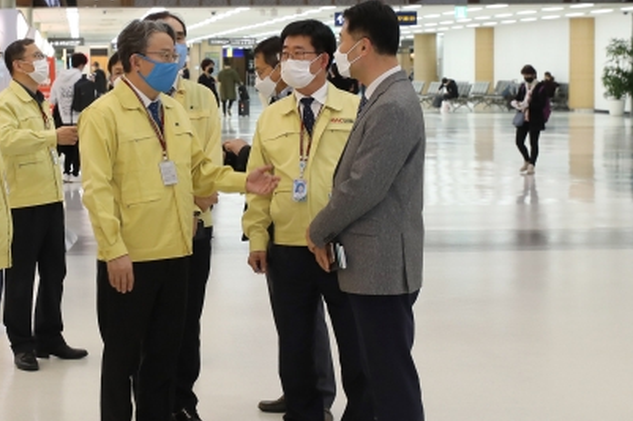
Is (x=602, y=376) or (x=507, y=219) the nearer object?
(x=602, y=376)

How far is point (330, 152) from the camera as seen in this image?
448cm

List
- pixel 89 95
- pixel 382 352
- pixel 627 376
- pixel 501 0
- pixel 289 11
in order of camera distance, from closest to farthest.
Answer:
pixel 382 352 < pixel 627 376 < pixel 89 95 < pixel 501 0 < pixel 289 11

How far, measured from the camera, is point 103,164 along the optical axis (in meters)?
4.11

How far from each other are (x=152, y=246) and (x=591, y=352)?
289 cm

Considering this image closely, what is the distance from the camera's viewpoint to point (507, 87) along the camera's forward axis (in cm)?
4152

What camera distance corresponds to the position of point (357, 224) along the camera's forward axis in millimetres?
3873

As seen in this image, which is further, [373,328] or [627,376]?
[627,376]

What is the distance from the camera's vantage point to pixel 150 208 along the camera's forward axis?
13.7ft

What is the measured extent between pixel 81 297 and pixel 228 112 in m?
22.6

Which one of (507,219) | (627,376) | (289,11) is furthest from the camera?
(289,11)

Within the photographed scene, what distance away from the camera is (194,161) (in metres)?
4.51

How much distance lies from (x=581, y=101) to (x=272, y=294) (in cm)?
3786

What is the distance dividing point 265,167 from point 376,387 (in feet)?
3.19

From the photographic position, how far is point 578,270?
8663 millimetres

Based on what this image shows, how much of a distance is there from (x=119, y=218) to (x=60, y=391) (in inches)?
67.0

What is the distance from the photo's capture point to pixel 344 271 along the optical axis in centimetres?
389

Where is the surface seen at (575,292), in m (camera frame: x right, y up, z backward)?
(1.71, -0.54, -7.83)

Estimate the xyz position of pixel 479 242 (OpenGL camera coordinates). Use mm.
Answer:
(1394, -271, -10213)

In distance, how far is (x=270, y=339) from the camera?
21.6 ft

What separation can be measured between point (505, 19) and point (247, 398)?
127 feet

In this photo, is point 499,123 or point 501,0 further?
point 499,123

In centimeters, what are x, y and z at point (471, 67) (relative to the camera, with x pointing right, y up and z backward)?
(621, 577, -4771)
